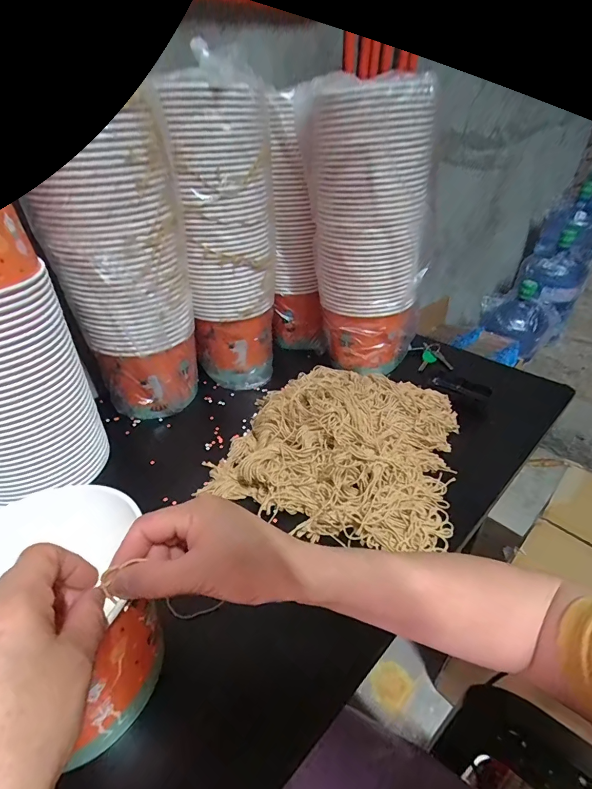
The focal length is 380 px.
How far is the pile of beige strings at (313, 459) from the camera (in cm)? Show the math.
Edge pixels: (208, 472), (454, 472)
True size ≈ 35.0 cm
Apparent size = 454 − 208 = 246 px
Depth = focal length × true size / apparent size = 380 × 35.0 / 246 = 54.1 cm
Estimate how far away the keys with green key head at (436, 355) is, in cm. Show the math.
Edge pixels: (421, 367), (453, 367)
True size ≈ 6.2 cm
Apparent size = 453 − 421 = 32 px
Depth = focal length × true size / apparent size = 380 × 6.2 / 32 = 73.6 cm
